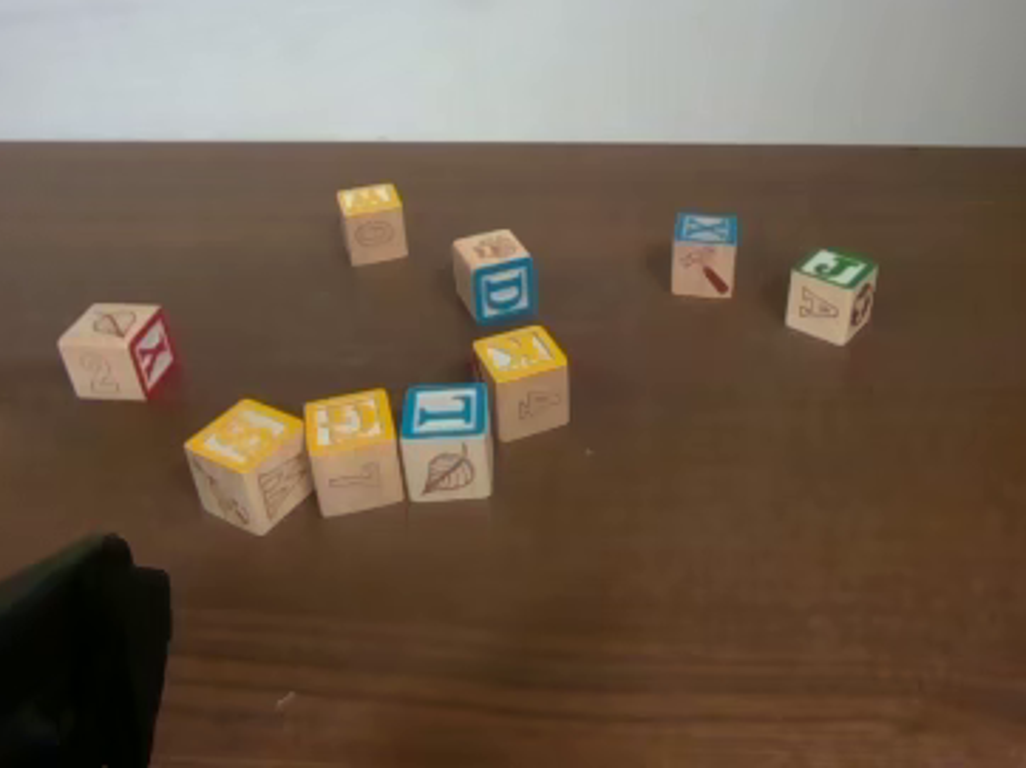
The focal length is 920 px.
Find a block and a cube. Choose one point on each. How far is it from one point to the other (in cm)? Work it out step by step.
Block: at (245, 454), depth ≈ 31.7 cm
Cube: at (446, 440), depth ≈ 32.4 cm
Gap across the image ≈ 6.9 cm
Depth gap = 32.4 - 31.7 = 0.7 cm
Total distance = √(gap across the image² + depth gap²) = √(6.9² + 0.7²) = 6.9 cm
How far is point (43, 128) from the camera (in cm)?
63.6
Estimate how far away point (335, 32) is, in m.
0.59
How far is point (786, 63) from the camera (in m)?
0.60
